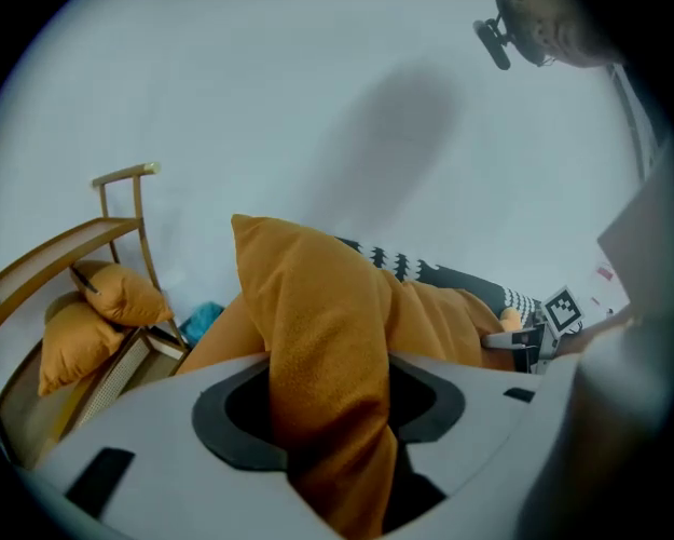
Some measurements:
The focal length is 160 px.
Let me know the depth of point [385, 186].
Approximately 13.1 inches.
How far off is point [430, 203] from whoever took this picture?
Approximately 13.5 inches.
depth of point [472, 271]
Approximately 16.5 inches.
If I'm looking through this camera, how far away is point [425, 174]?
Approximately 12.4 inches.
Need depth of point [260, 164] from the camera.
Approximately 12.0 inches.
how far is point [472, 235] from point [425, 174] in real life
Approximately 8.6 inches.
